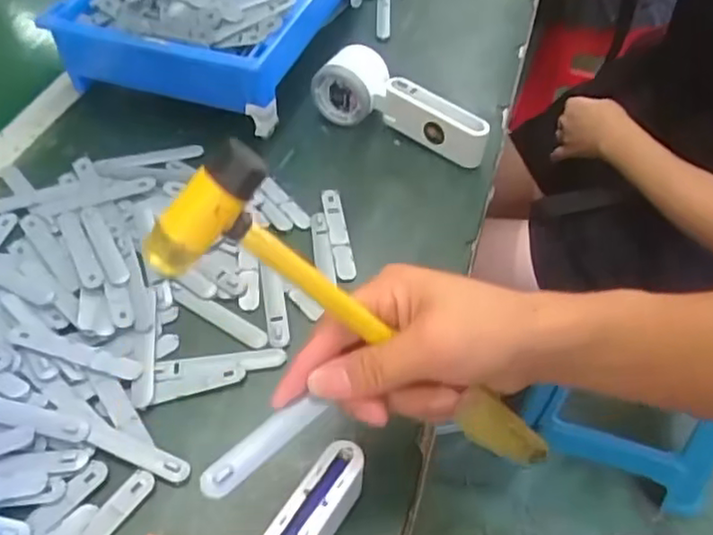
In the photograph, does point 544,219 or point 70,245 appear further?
point 544,219

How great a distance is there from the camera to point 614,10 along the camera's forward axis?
120.4 cm

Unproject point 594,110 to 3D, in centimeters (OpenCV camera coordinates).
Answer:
(28.0, -18.4, 76.9)

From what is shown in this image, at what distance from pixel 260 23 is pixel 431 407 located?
37.3cm

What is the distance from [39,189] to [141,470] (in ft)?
0.888

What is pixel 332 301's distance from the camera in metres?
0.320

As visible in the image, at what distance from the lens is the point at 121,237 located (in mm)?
501

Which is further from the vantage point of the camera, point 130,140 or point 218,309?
point 130,140

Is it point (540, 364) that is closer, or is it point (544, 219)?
point (540, 364)

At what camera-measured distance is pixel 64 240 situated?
0.503 meters

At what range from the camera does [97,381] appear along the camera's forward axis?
1.397 feet

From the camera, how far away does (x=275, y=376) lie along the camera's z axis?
441 millimetres

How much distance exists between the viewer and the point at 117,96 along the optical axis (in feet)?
2.004

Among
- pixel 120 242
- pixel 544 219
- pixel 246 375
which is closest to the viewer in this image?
pixel 246 375

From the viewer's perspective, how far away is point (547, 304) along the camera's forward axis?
346mm

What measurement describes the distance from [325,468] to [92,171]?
34.0 centimetres

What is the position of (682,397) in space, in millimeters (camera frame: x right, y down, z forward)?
(187, 74, 376)

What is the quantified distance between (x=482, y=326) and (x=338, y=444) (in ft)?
0.359

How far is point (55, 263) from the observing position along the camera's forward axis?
1.598ft

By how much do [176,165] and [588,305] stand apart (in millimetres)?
371

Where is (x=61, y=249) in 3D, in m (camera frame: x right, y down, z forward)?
(-0.223, -0.014, 0.496)

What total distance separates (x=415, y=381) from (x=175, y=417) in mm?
174

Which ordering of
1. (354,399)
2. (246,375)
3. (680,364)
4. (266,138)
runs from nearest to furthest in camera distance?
(354,399), (680,364), (246,375), (266,138)
